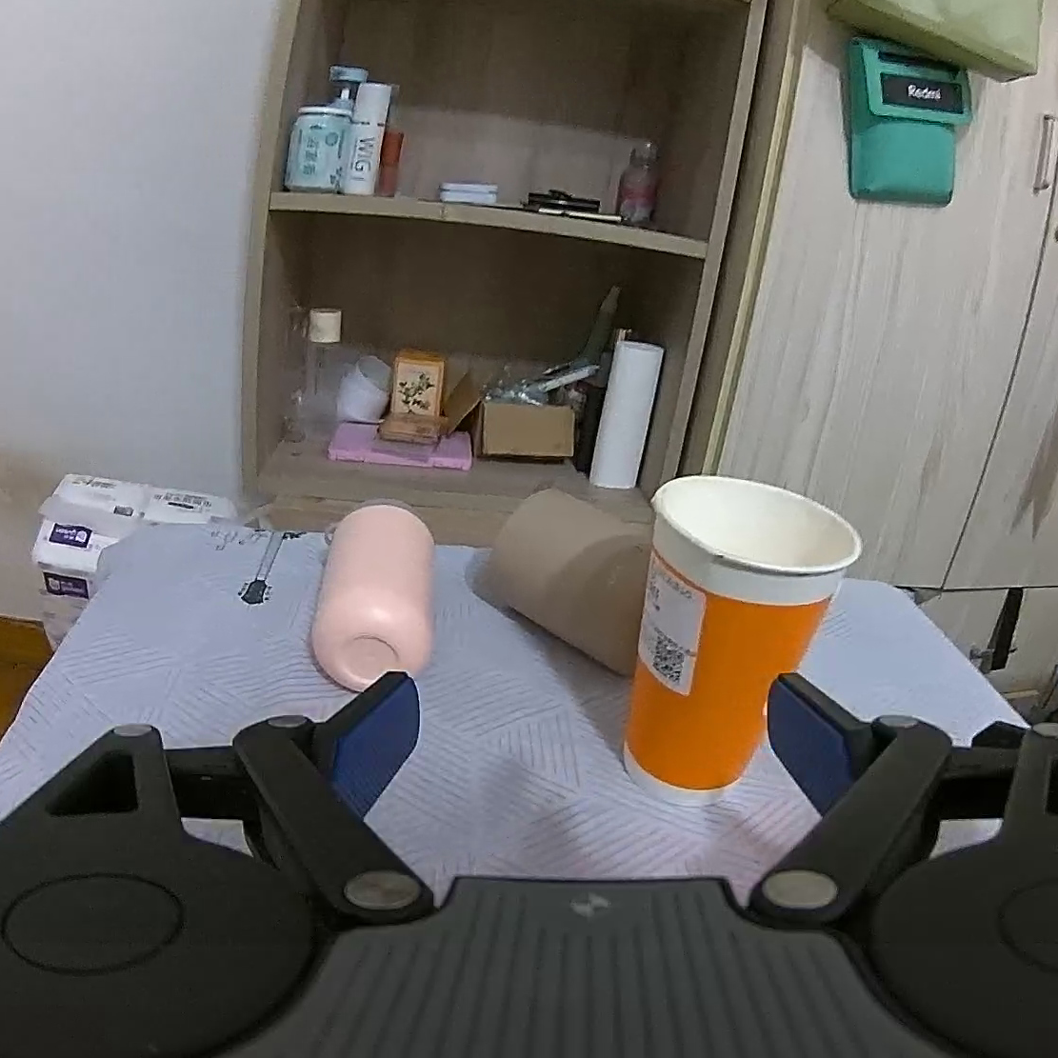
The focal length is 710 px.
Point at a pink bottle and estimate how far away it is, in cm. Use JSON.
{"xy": [373, 624], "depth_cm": 31.7}
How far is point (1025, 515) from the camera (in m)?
0.876
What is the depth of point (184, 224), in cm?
88.5
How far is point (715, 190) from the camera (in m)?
0.698
